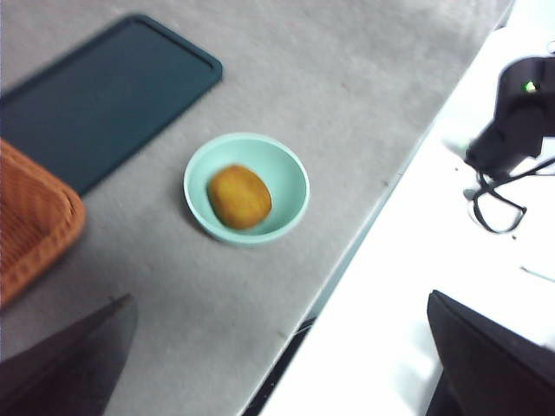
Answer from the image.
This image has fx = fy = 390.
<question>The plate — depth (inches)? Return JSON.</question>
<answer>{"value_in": 18.4}</answer>
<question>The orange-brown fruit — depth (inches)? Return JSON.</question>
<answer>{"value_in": 15.2}</answer>
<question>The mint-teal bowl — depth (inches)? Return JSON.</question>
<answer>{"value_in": 16.4}</answer>
